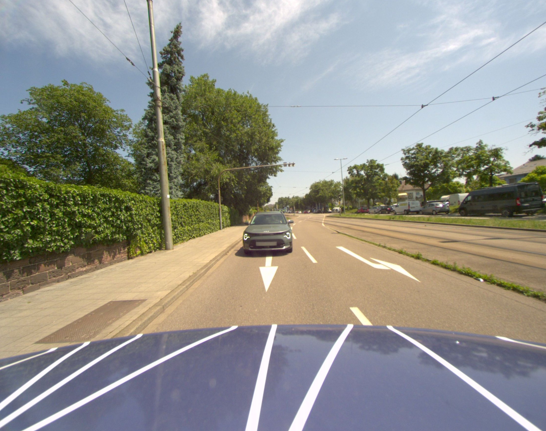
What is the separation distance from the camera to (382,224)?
70.3ft

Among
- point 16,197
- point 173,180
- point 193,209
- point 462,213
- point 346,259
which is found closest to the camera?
point 16,197

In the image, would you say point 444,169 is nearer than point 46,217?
No

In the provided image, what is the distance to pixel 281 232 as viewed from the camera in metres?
7.86

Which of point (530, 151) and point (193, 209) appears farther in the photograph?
point (530, 151)

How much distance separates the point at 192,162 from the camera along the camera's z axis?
20970mm

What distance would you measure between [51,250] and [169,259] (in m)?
3.47

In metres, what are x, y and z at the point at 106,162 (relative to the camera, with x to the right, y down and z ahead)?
(-12.96, -4.12, 17.52)

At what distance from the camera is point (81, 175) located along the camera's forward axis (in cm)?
1728

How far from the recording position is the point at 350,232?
16.4 meters

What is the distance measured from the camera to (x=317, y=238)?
14328 mm

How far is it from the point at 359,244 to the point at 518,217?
16937 millimetres

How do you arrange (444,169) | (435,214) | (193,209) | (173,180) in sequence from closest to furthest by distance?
1. (193,209)
2. (173,180)
3. (435,214)
4. (444,169)

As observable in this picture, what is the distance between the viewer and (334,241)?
1295 centimetres

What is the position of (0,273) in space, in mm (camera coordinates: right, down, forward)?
(-5047, 1074, 4214)

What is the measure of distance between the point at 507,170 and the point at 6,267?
34.1 m

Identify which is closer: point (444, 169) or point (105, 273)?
point (105, 273)

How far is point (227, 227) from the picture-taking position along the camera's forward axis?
955 inches

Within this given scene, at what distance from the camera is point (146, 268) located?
7013mm

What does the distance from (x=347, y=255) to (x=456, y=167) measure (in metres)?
24.9

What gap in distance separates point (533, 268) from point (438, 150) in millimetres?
28555

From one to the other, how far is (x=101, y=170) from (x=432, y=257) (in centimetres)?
2132

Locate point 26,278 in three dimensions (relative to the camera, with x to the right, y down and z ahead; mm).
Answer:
(-5020, 1283, 4639)
